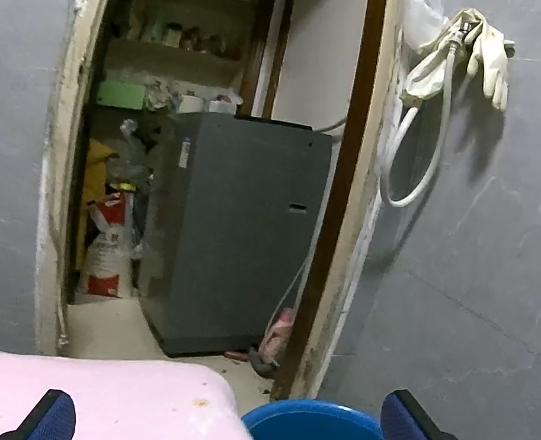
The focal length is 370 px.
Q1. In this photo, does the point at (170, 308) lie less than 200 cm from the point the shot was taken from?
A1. Yes

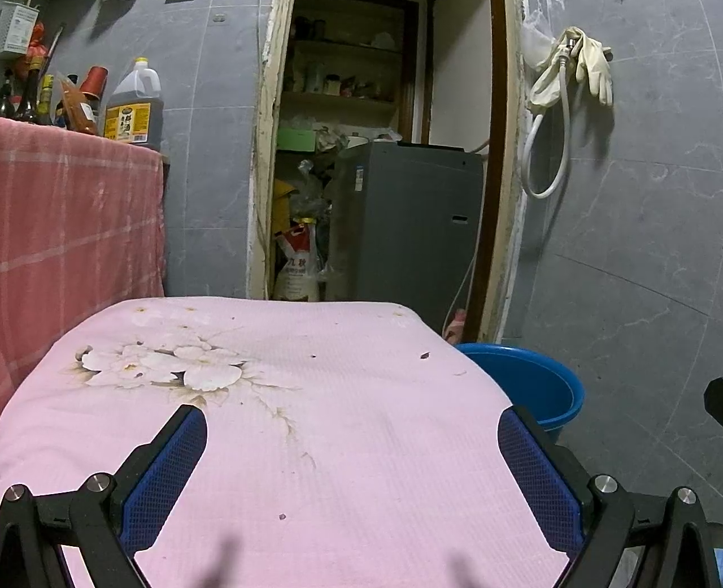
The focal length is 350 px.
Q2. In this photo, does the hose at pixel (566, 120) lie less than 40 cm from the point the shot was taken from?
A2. No

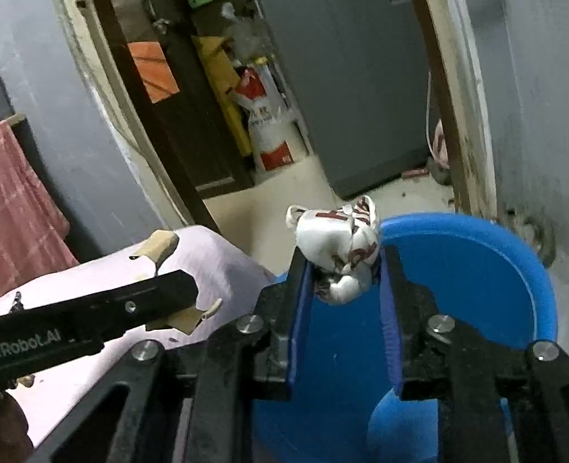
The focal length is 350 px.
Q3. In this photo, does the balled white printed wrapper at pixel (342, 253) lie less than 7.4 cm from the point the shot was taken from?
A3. No

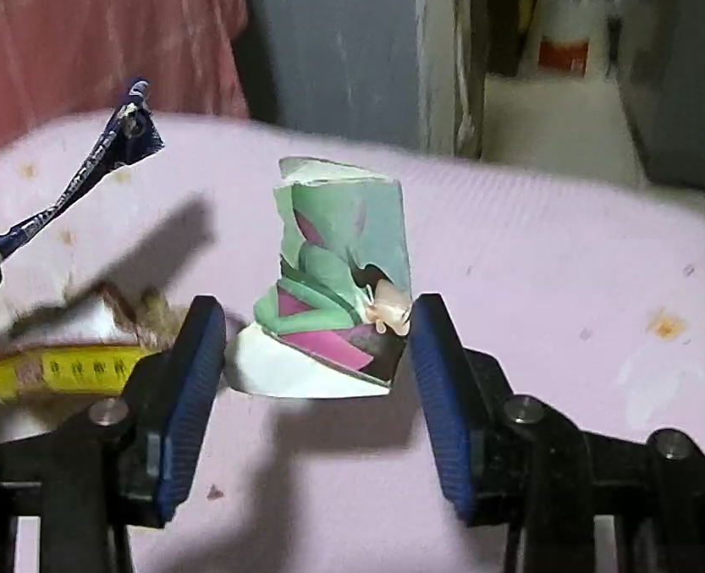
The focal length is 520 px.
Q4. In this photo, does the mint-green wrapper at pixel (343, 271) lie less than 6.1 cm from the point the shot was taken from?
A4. No

